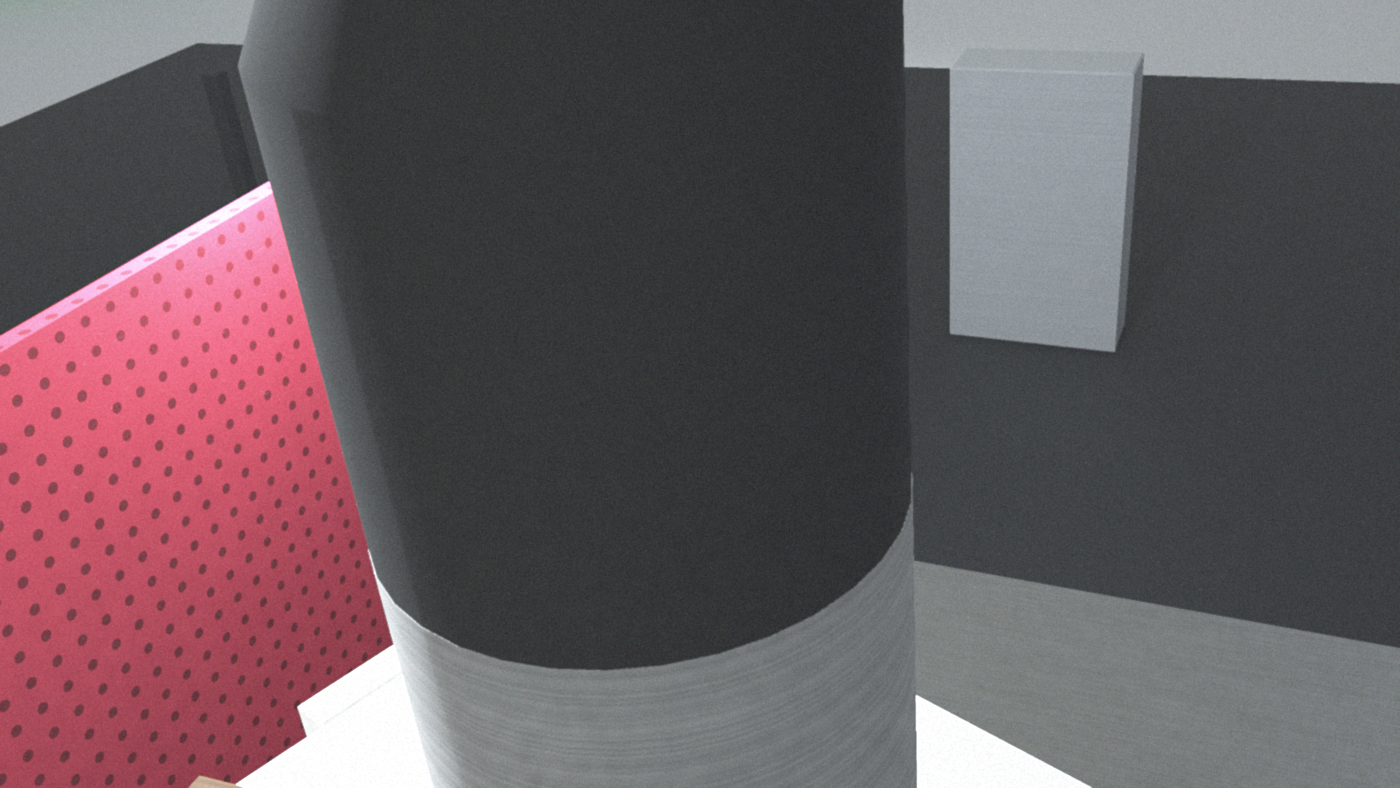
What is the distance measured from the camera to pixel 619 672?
0.596ft

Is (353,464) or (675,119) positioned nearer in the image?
(675,119)

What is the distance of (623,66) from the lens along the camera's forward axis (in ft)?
0.47

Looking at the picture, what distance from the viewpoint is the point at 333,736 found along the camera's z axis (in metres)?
0.40

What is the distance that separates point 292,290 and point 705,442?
3.343 feet

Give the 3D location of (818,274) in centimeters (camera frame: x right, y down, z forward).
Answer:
(1.4, -1.5, 16.4)

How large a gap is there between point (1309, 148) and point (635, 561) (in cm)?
418.2

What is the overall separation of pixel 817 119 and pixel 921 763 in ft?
0.84

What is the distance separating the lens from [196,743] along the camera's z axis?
108.6cm

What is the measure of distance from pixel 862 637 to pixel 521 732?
0.168 ft

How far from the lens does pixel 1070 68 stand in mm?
2729

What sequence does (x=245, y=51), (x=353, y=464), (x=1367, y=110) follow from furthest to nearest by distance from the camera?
(x=1367, y=110), (x=353, y=464), (x=245, y=51)

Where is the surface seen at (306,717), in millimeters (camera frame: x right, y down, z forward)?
(-120, 99, 411)

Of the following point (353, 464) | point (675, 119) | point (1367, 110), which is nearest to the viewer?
point (675, 119)

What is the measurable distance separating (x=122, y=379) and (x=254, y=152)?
13.307 feet

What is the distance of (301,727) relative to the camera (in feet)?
3.96

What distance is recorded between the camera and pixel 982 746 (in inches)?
14.58

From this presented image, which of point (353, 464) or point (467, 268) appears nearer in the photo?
point (467, 268)

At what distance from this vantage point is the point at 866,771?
21.1 cm

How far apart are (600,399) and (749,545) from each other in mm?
31

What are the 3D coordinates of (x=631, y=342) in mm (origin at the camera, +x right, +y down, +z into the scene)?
(-8, -6, 157)

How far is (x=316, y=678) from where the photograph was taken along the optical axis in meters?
1.22

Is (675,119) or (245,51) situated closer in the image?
(675,119)
